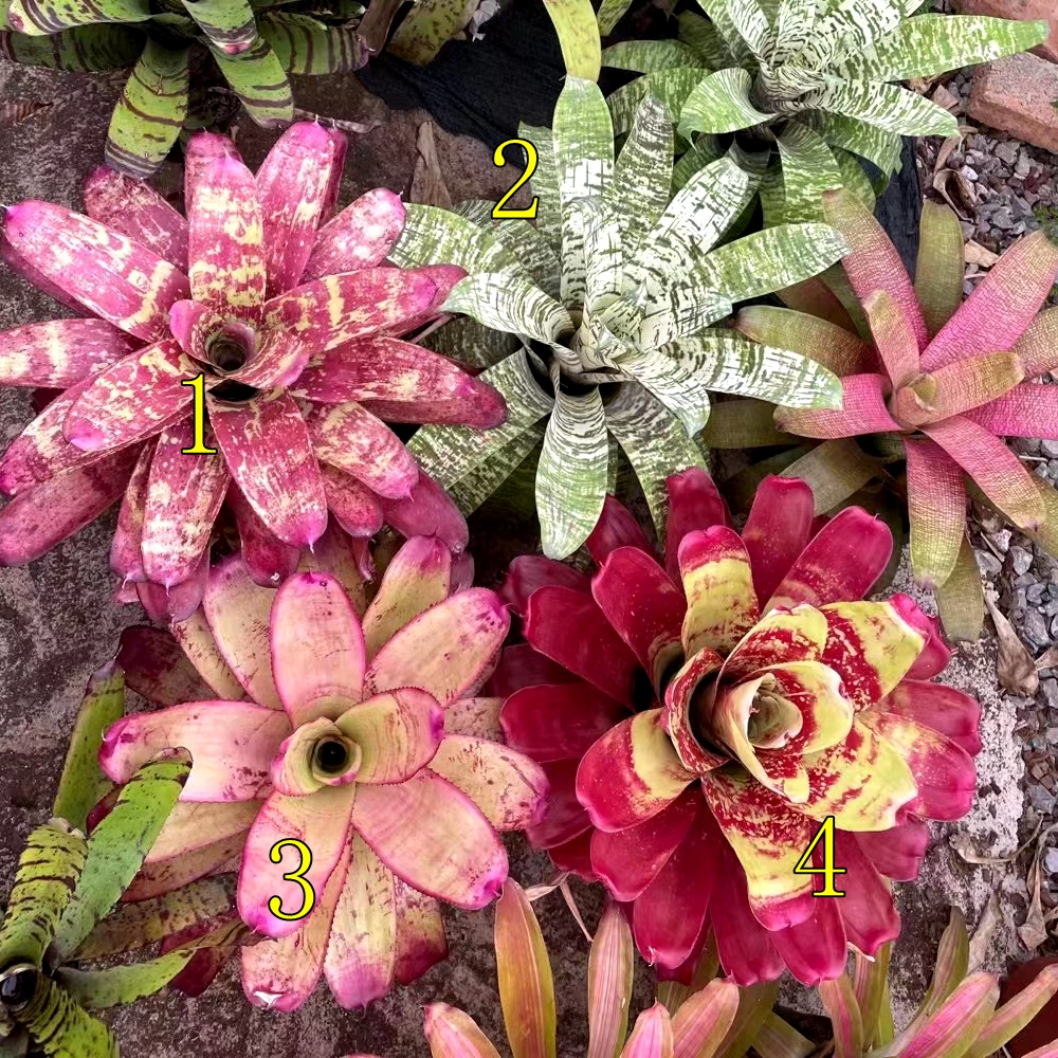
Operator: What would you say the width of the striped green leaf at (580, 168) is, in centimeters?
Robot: About 4.6 cm.
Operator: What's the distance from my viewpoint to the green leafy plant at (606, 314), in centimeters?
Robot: I'd say 116.5 cm.
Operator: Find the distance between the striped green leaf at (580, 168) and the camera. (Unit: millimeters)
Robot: I'd say 1174 mm.
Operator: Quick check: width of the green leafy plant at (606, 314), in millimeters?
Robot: Approximately 396 mm.
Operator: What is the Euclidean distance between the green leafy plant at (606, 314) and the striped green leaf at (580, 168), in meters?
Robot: Straight line: 0.126 m.
